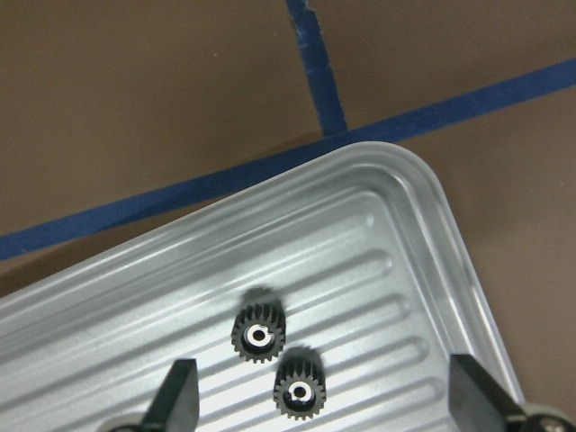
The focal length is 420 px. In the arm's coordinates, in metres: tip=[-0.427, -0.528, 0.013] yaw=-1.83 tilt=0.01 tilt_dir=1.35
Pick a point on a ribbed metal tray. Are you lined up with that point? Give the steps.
Ribbed metal tray: pixel (351, 234)
Going straight down, the gripper lands at: (318, 348)
Gap right in the image ≈ 0.014 m
Gap up in the image ≈ 0.048 m
Image right, in the arm's axes = (cos(yaw), sin(yaw)) = (cos(-1.83), sin(-1.83)) = (-0.256, -0.967)
Image up, in the arm's axes = (-sin(yaw), cos(yaw)) = (0.967, -0.256)
Move = gap right · image right + gap up · image up = 0.014 · (-0.256, -0.967) + 0.048 · (0.967, -0.256) = (0.043, -0.026) m
Goal = tip + move = (-0.427, -0.528) + (0.043, -0.026) = (-0.384, -0.554) m
Distance to move = √(0.043² + (-0.026)²) = 0.050 m
Lined up (within 0.02 m)? 0.050 ≥ 0.02, so no
